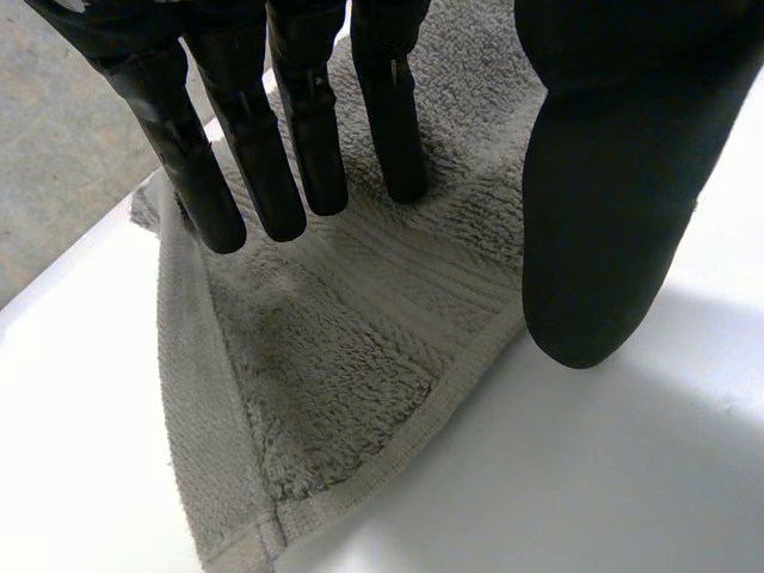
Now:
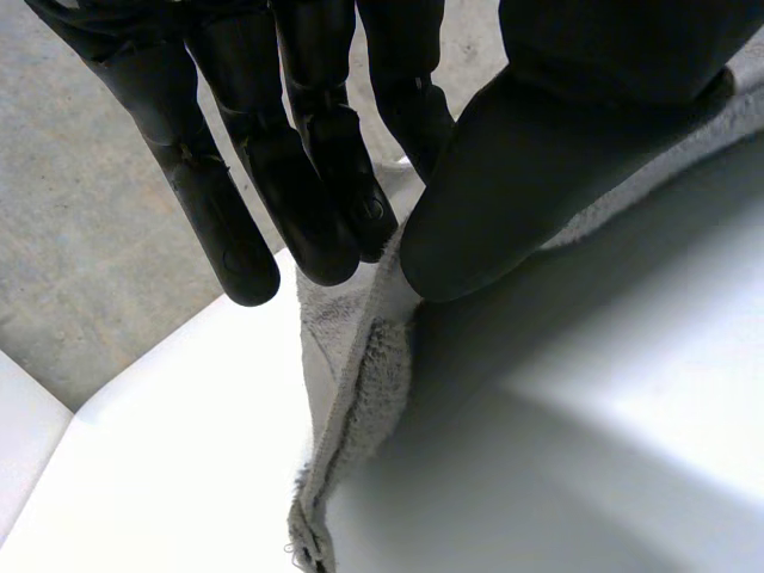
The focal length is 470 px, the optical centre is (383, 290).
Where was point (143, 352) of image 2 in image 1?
[46, 266]
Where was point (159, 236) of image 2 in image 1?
[37, 133]
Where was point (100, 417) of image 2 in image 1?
[8, 334]
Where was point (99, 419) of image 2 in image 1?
[7, 337]
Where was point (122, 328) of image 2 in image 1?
[14, 241]
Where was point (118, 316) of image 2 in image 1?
[6, 228]
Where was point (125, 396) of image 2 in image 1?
[33, 311]
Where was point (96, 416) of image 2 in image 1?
[2, 334]
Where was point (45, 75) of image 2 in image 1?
out of view
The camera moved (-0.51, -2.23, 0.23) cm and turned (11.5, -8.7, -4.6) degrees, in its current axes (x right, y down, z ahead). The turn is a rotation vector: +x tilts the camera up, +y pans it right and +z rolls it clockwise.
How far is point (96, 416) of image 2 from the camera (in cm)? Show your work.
In image 1: (2, 334)
Lens distortion: small
Without the rotation = (2, 334) rotated by (-11.5, 8.7, 4.6) degrees = (93, 396)
Disparity in y = 396 − 416 = -20 px
Pixels from centre = 396 − 290 = 106 px
Depth = (focal length × move down − pixels from centre × move ahead) ÷ disparity = (470 × (-2.23) − 106 × 0.23) ÷ (-20) = (-1048.1 − 24.38) ÷ (-20) = -1072.48 ÷ (-20) = 53.6 cm
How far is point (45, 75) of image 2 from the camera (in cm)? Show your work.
In image 1: out of view, so can't triangulate
Estimated depth ≈ 54.5 cm
